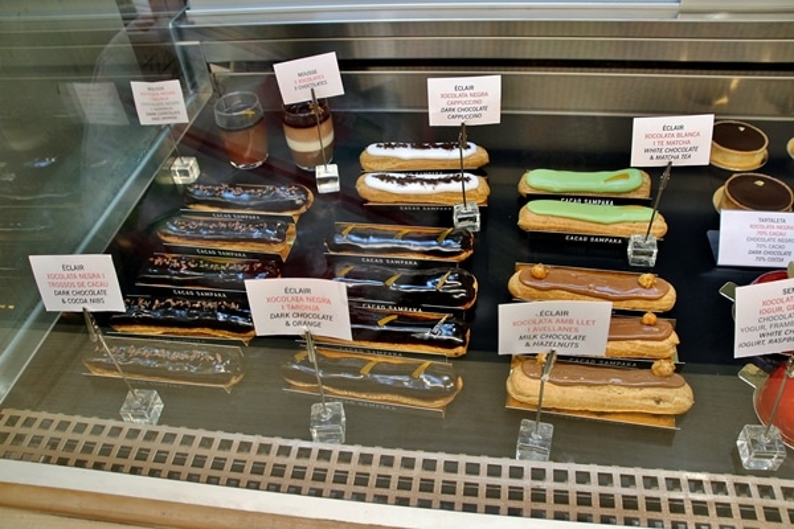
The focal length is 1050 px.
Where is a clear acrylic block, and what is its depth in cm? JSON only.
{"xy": [761, 447], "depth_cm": 74.6}
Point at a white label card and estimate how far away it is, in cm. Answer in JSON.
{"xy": [555, 327], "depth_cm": 72.7}
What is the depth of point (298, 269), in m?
0.921
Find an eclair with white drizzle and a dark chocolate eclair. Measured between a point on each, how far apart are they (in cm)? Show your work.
Eclair with white drizzle: at (421, 156), depth ≈ 101.1 cm
Dark chocolate eclair: at (376, 377), depth ≈ 81.6 cm
Gap in the image plane ≈ 19.6 cm
Depth gap = 101.1 - 81.6 = 19.5 cm
Total distance = √(gap in the image plane² + depth gap²) = √(19.6² + 19.5²) = 27.6 cm
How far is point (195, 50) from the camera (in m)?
1.083
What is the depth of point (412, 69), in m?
1.046
